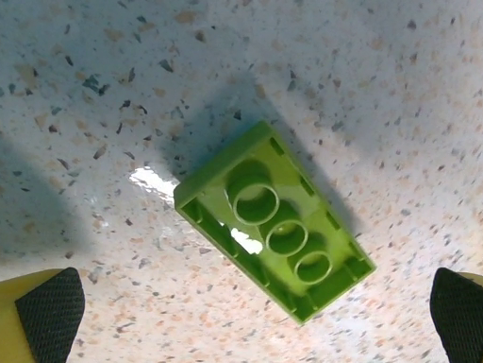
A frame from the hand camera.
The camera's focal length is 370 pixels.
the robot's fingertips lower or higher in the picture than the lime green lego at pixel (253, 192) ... Lower.
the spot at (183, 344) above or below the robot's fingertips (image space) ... Below.
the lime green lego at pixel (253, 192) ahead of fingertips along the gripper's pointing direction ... 2.1 centimeters.
